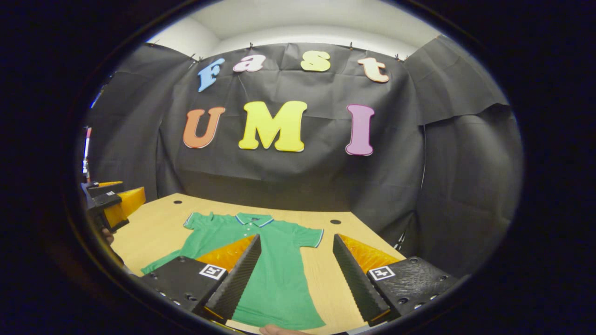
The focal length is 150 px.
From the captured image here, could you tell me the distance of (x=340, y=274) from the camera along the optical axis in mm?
308

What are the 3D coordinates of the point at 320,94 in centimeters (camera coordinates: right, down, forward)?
(11.9, -49.1, 73.4)

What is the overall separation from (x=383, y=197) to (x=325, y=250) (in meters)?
0.495

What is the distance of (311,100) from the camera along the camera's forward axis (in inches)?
28.79

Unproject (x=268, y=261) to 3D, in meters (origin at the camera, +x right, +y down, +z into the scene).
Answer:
(-0.087, 0.292, 0.348)

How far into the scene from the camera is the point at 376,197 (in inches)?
28.77

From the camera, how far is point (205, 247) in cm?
33.7

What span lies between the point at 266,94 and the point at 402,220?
1165 millimetres

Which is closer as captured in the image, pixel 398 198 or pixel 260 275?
pixel 260 275

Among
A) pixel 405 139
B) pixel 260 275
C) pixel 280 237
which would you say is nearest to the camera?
pixel 260 275

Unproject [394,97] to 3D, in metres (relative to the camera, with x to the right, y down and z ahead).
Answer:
(0.592, -0.525, 0.683)

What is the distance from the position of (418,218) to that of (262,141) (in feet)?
3.345

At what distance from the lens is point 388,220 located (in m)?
0.711

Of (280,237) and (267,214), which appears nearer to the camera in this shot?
(280,237)

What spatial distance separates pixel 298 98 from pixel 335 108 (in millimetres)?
210

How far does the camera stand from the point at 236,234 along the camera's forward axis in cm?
46.0

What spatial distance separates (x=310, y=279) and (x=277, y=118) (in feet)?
2.556

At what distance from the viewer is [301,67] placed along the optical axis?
74.2 cm

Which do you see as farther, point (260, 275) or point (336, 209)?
point (336, 209)

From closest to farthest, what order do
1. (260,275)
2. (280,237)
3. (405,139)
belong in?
(260,275), (280,237), (405,139)

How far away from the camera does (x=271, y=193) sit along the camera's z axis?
760 millimetres

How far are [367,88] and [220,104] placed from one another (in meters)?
0.911

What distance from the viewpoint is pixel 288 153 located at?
72.7cm
